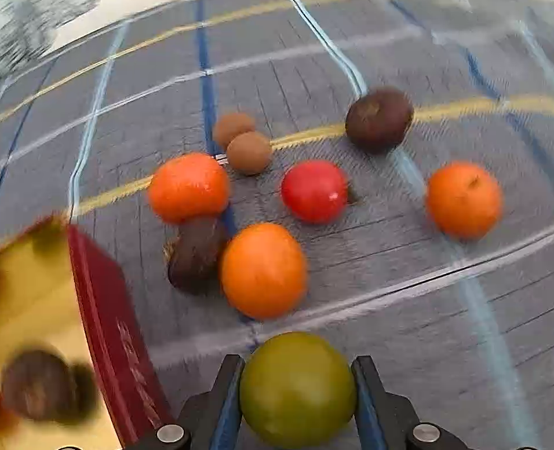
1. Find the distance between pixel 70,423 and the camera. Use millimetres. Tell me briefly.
The depth is 140 millimeters.
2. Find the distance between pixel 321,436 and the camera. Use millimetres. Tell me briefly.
The depth is 88 millimeters.
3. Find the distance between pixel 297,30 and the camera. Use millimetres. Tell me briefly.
The depth is 300 millimeters.
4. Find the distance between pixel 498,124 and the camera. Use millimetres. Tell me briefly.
The depth is 211 millimeters.
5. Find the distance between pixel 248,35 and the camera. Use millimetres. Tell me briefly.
The depth is 306 millimeters.
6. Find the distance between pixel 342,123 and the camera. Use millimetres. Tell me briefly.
The depth is 221 millimeters.
